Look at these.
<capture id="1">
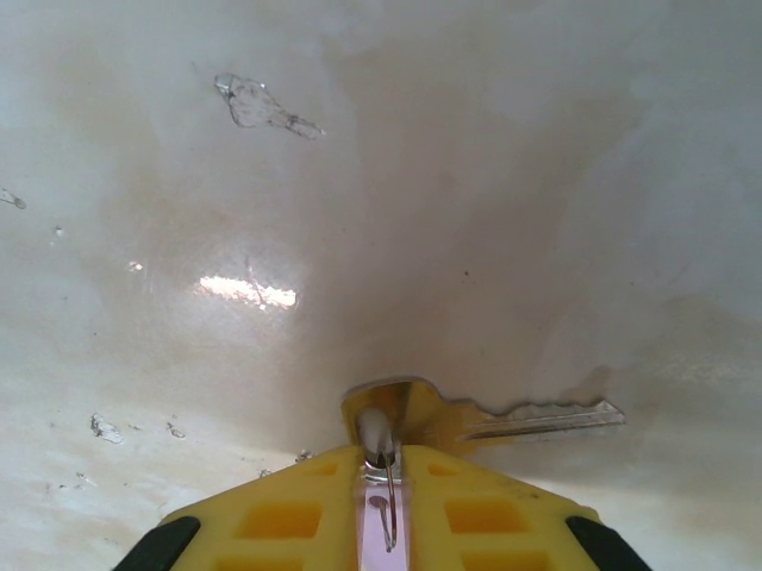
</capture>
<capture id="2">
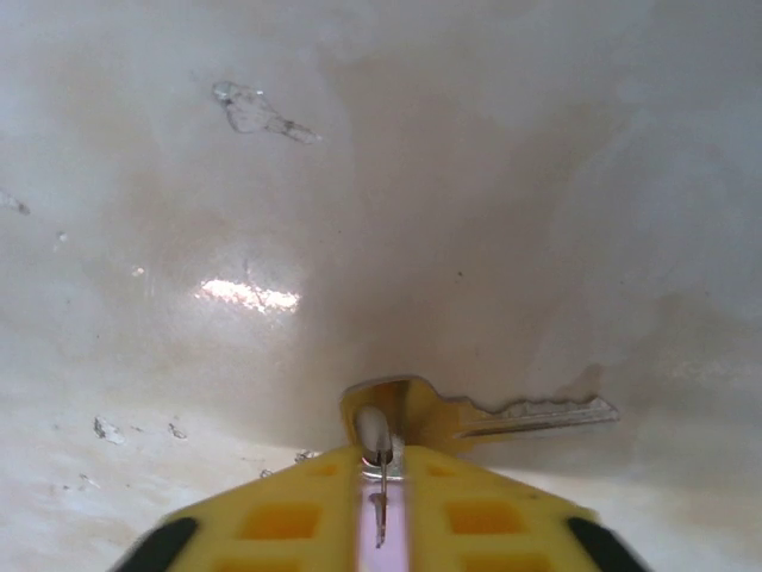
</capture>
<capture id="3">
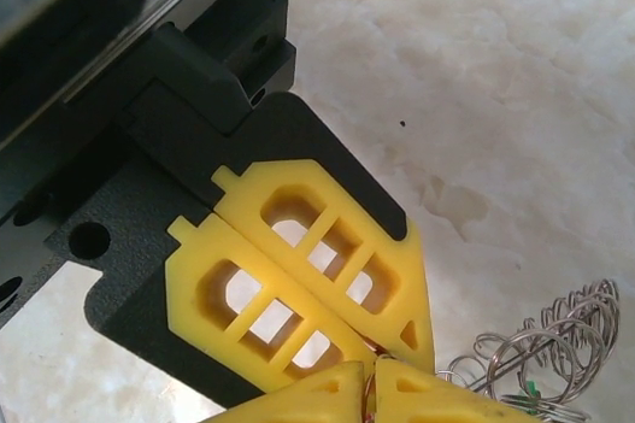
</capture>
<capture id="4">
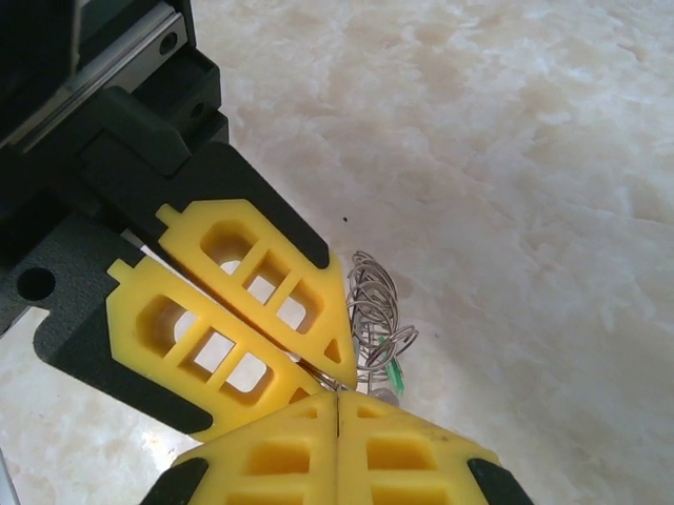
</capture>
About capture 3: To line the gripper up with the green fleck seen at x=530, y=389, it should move 8 cm right and 11 cm down.
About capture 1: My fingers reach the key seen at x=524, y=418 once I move 3 cm right, 1 cm up and 0 cm forward.
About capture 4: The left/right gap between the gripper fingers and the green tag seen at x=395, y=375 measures 4 cm right.
